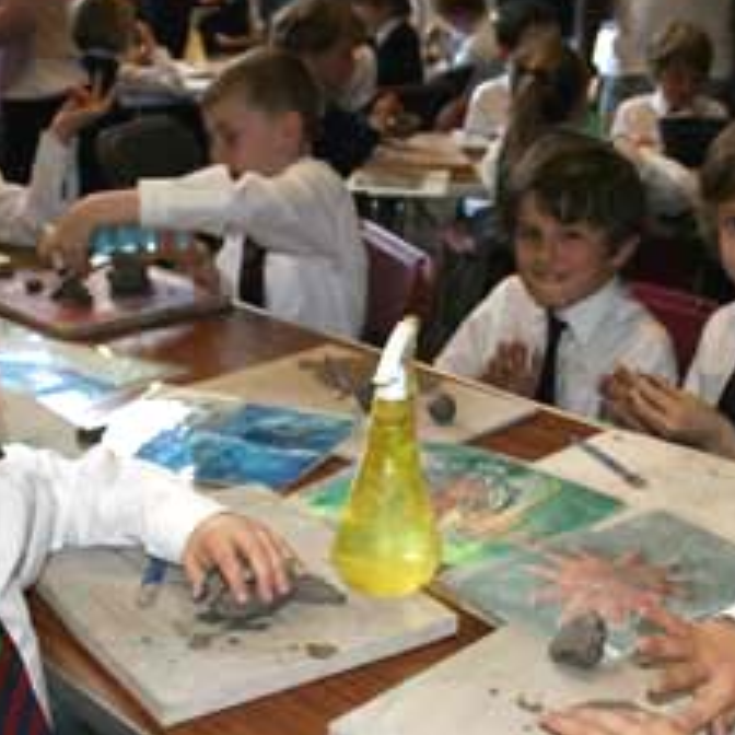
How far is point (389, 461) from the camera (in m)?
1.262
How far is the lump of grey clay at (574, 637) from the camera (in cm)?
115.6
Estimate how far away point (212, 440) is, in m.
1.660
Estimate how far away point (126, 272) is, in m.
2.270
